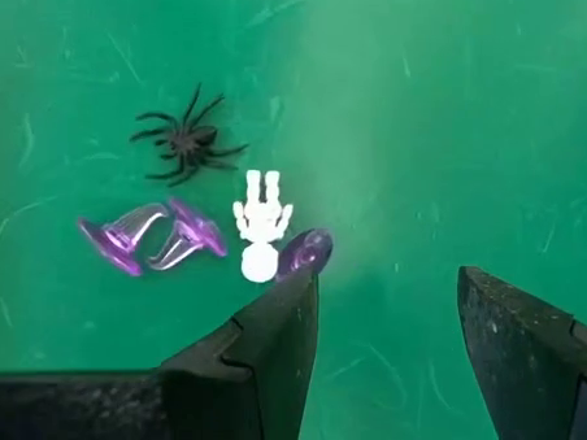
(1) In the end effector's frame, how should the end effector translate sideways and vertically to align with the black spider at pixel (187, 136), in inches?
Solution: left 2.5 and up 1.2
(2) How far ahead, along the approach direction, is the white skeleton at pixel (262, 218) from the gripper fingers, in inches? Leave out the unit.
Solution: 1.1
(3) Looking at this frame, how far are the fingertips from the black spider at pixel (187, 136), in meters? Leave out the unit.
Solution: 0.082
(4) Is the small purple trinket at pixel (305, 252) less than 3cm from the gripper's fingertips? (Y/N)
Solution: N
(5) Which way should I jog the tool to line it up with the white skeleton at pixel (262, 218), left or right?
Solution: left
